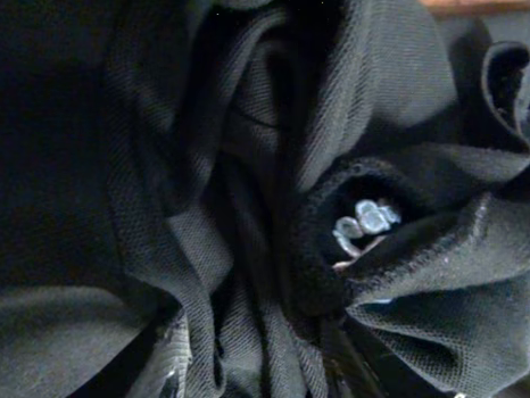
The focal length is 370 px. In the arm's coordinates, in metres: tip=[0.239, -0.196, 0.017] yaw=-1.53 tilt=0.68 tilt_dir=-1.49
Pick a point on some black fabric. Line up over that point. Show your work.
Black fabric: pixel (147, 132)
Where the gripper would land: (215, 291)
Error right in the picture ≈ -0.012 m
Error up in the picture ≈ 0.048 m
Picture right, in the arm's axes = (cos(yaw), sin(yaw)) = (cos(-1.53), sin(-1.53)) = (0.041, -0.999)
Picture up, in the arm's axes = (-sin(yaw), cos(yaw)) = (0.999, 0.041)
Move = error right * picture right + error up * picture up = -0.012 * (0.041, -0.999) + 0.048 * (0.999, 0.041) = (0.047, 0.014) m
Goal = tip + move = (0.239, -0.196) + (0.047, 0.014) = (0.286, -0.182) m
Distance to move = sqrt(0.047^2 + 0.014^2) = 0.049 m
Lined up already (within 0.02 m)? 0.049 >= 0.02, so no
